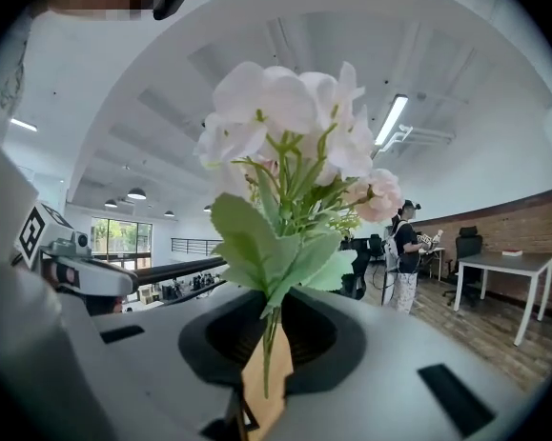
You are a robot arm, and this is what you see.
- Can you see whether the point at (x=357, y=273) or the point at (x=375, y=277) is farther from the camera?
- The point at (x=375, y=277).
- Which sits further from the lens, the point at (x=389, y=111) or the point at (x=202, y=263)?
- The point at (x=389, y=111).
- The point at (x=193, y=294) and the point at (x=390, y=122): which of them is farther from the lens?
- The point at (x=390, y=122).
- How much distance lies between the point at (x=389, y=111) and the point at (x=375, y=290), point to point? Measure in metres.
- 3.1 meters.
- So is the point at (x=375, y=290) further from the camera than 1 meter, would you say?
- Yes.
